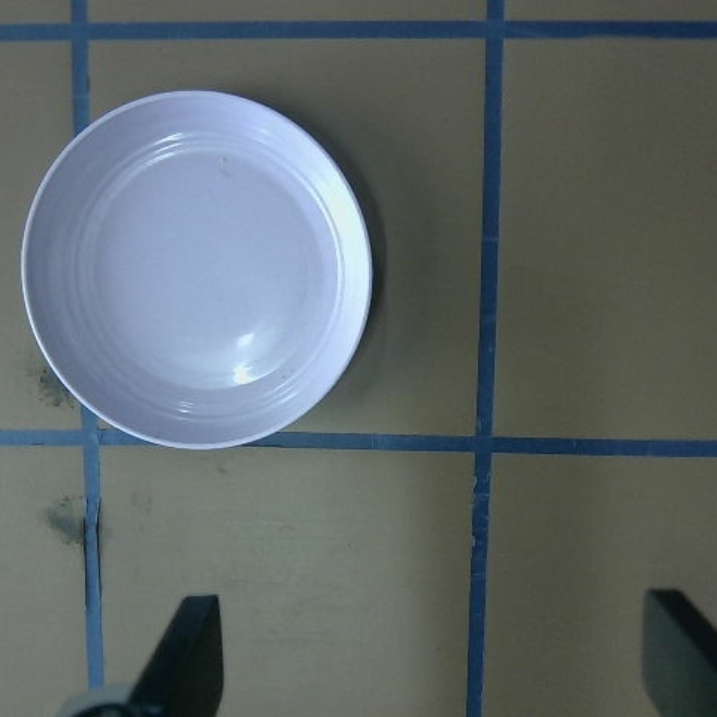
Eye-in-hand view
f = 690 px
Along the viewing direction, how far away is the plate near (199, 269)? Roughly 41 cm
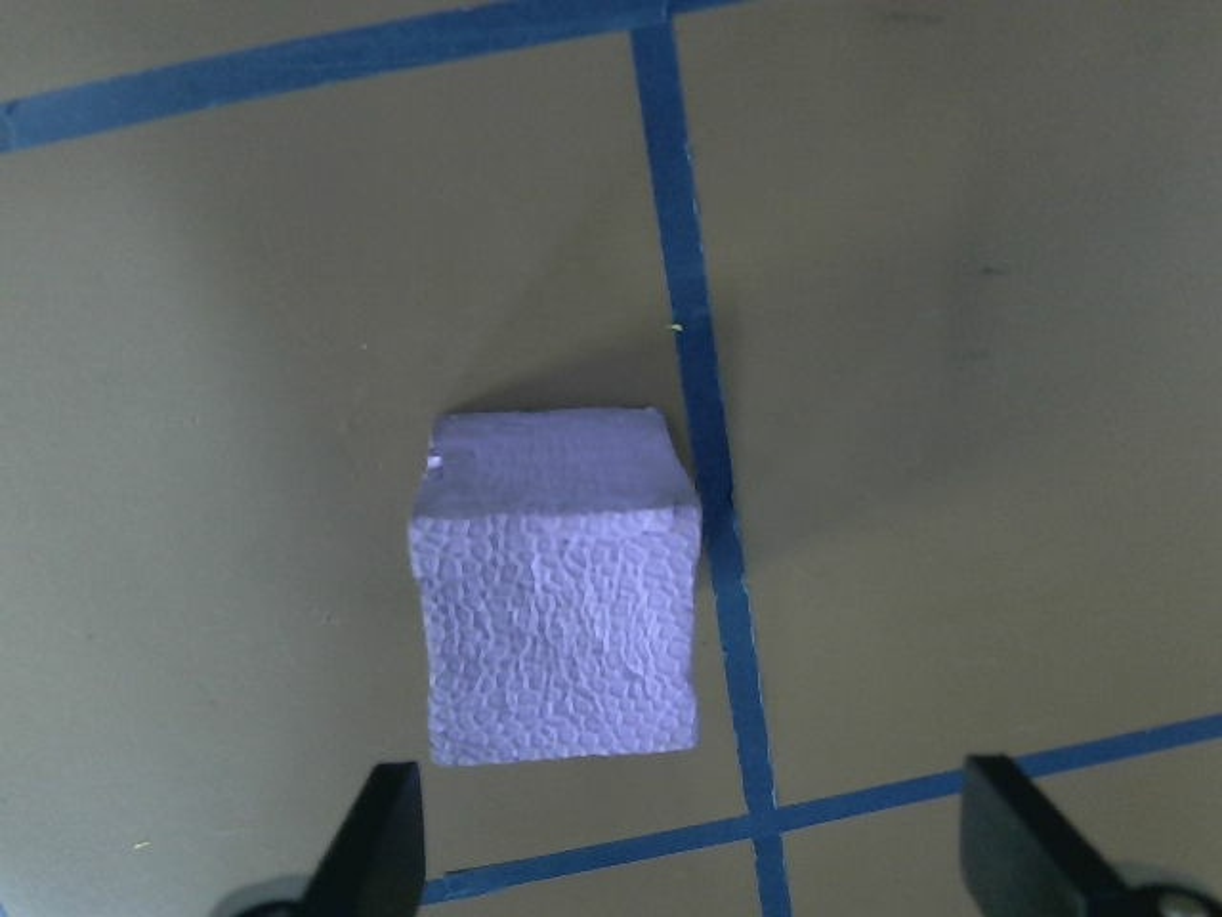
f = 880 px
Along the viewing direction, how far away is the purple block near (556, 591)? Roughly 18 cm
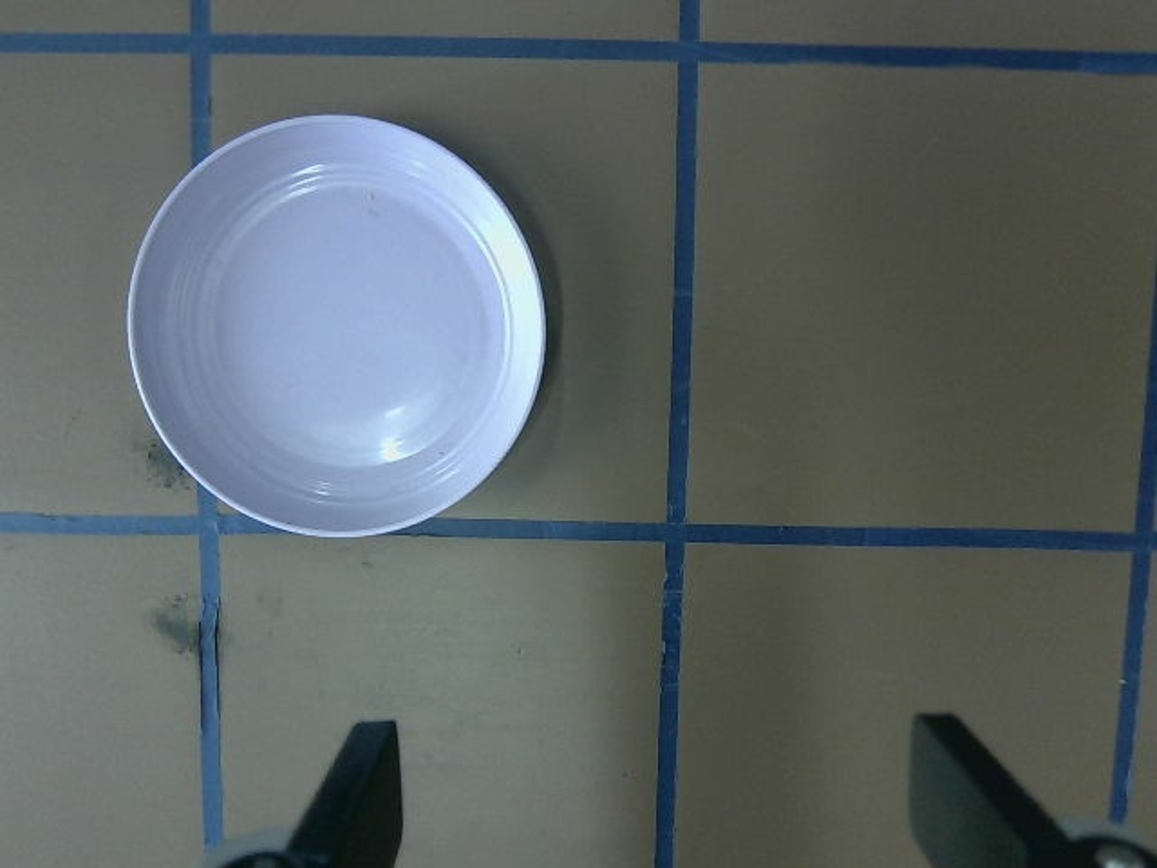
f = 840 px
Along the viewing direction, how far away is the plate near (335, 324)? Roughly 42 cm
